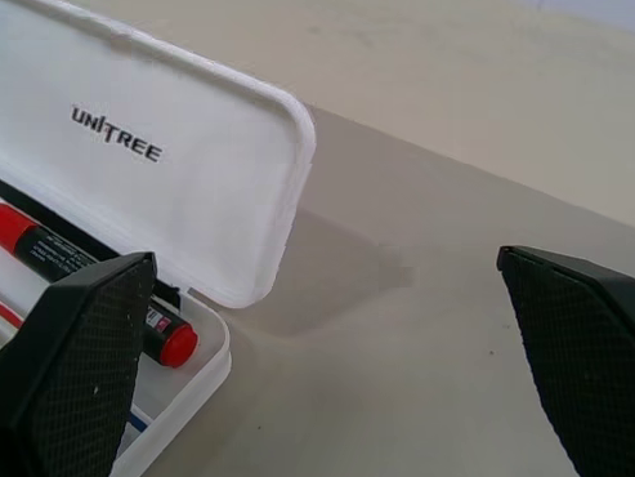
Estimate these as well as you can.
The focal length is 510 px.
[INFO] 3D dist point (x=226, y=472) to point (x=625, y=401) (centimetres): 13
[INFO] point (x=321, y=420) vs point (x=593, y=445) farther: point (x=321, y=420)
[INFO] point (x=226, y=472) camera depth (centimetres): 17
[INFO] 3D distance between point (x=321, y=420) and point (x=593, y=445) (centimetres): 12
